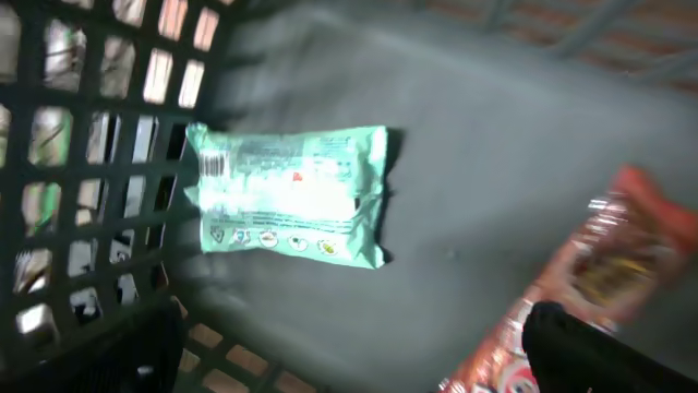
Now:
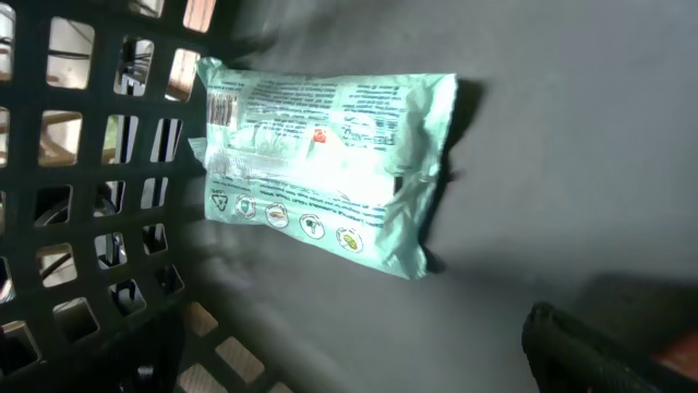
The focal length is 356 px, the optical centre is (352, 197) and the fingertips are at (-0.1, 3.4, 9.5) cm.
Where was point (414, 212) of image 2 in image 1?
[370, 220]
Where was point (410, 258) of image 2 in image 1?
[371, 253]
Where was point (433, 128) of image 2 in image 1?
[374, 162]
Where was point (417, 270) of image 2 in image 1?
[377, 261]
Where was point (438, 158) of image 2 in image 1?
[381, 182]
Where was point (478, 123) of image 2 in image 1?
[403, 157]
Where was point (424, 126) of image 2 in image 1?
[368, 162]
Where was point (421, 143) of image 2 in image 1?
[368, 173]
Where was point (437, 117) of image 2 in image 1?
[376, 155]
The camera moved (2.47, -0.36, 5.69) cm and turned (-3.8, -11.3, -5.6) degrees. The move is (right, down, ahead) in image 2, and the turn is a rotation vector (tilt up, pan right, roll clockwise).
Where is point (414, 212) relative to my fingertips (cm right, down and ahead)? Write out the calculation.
Same point in image 1: (370, 220)
Lens distortion: small
Corrected for the turn = (370, 220) rotated by (3.8, 11.3, 5.6) degrees = (441, 202)
Disparity in x = 441 - 414 = 27 px
Pixels from centre = 441 - 352 = 89 px
Depth = (focal length * move right - pixels from centre * move ahead) / disparity = (356 * 2.47 - 89 * 5.69) / 27 = (879.32 - 506.41) / 27 = 372.91 / 27 = 13.8 cm
Right of the camera = (x - centre x) * depth / focal length = (414 - 352) * 13.8 / 356 = 2.4 cm
Down from the camera = (y - centre y) * depth / focal length = (212 - 197) * 13.8 / 356 = 0.6 cm
From the fingertips = (right, down, depth) - fingertips = (2.4, 0.6, 13.8) - (-0.1, 3.4, 9.5) = (2.5, -2.8, 4.3) cm
Between the fingers? no
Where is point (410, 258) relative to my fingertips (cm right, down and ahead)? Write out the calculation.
Same point in image 1: (371, 253)
Lens distortion: small
Corrected for the turn = (371, 253) rotated by (3.8, 11.3, 5.6) degrees = (438, 235)
Disparity in x = 438 - 410 = 28 px
Pixels from centre = 438 - 352 = 86 px
Depth = (focal length * move right - pixels from centre * move ahead) / disparity = (356 * 2.47 - 86 * 5.69) / 28 = (879.32 - 489.34) / 28 = 389.98 / 28 = 13.9 cm
Right of the camera = (x - centre x) * depth / focal length = (410 - 352) * 13.9 / 356 = 2.3 cm
Down from the camera = (y - centre y) * depth / focal length = (258 - 197) * 13.9 / 356 = 2.4 cm
From the fingertips = (right, down, depth) - fingertips = (2.3, 2.4, 13.9) - (-0.1, 3.4, 9.5) = (2.4, -1.0, 4.4) cm
Between the fingers? no
